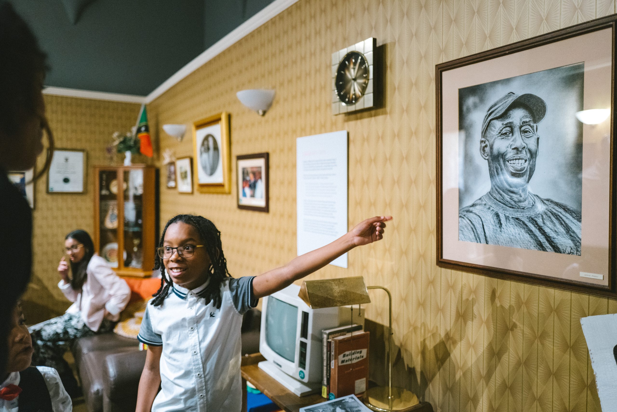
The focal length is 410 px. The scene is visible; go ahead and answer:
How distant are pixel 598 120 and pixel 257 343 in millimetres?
2160

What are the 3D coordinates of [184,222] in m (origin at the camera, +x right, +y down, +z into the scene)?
(-0.46, 0.06, 1.53)

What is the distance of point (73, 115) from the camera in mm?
5180

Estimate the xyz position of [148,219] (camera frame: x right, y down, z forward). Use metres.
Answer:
(-2.01, 0.17, 5.13)

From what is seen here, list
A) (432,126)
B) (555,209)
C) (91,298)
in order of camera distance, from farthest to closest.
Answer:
(91,298), (432,126), (555,209)

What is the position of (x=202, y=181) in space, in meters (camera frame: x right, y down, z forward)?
(-1.01, -0.23, 3.87)

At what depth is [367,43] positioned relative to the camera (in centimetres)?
194

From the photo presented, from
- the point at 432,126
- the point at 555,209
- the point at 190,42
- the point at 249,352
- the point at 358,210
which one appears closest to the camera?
the point at 555,209

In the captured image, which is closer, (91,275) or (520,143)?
(520,143)

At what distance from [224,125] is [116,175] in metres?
2.43

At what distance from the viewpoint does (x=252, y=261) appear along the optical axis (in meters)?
3.10

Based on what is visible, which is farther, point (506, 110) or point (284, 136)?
point (284, 136)

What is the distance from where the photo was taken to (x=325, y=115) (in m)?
2.32

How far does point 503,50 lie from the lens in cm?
142

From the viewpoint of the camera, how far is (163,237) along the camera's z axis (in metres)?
1.55

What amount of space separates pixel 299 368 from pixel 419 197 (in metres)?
0.93

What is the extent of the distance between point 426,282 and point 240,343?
2.68ft

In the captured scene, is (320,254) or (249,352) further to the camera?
(249,352)

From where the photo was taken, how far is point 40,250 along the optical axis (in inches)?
197

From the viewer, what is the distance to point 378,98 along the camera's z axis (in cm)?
195

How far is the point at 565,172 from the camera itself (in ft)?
4.17

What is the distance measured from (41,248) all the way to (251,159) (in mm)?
3562

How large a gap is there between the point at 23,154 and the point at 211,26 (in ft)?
15.1
